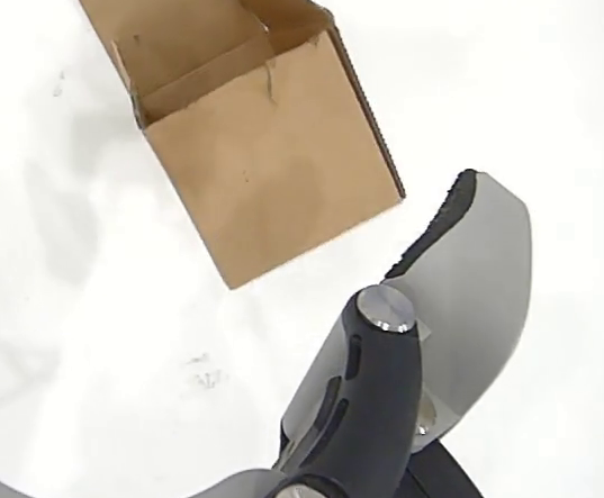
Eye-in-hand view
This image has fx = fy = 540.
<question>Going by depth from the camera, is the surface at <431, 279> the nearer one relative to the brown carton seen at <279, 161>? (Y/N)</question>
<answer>Y</answer>
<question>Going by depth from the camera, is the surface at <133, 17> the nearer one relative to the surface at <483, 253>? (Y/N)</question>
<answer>N</answer>
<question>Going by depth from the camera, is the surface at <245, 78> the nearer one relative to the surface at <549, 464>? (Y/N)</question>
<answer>Y</answer>
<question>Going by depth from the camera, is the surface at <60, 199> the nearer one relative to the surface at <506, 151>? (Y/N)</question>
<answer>Y</answer>
